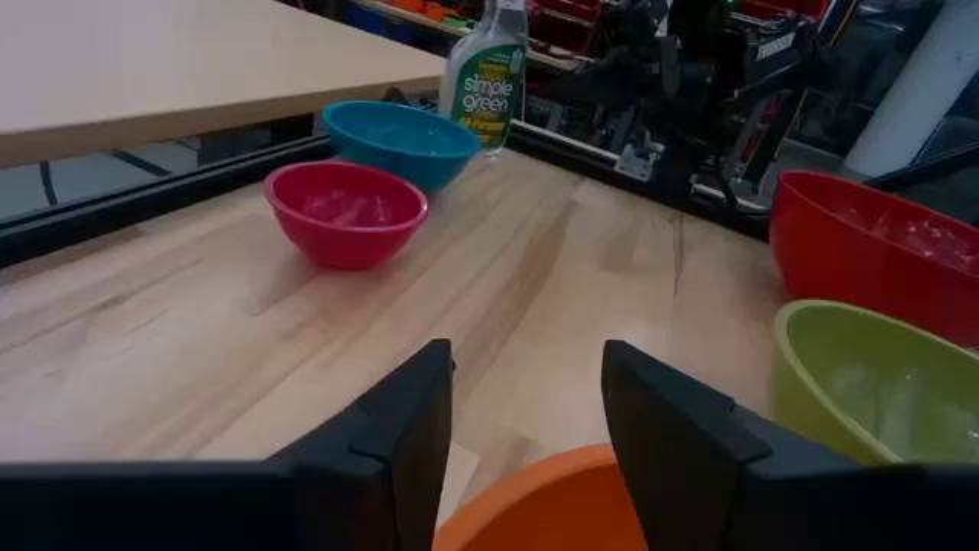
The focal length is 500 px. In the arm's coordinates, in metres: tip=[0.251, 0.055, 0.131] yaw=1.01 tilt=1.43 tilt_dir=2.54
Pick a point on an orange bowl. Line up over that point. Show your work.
Orange bowl: pixel (556, 507)
Going straight down, the gripper lands at: (483, 515)
Offset right in the image ≈ 0.025 m
Offset up in the image ≈ 0.013 m
Image right, in the arm's axes = (cos(yaw), sin(yaw)) = (cos(1.01), sin(1.01)) = (0.532, 0.847)
Image up, in the arm's axes = (-sin(yaw), cos(yaw)) = (-0.847, 0.532)
Move = offset right * image right + offset up * image up = 0.025 * (0.532, 0.847) + 0.013 * (-0.847, 0.532) = (0.002, 0.028) m
Target = tip + move = (0.251, 0.055) + (0.002, 0.028) = (0.253, 0.083) m
Distance to move = sqrt(0.002^2 + 0.028^2) = 0.028 m
Lined up before the move (within 0.02 m)? 0.028 >= 0.02, so no
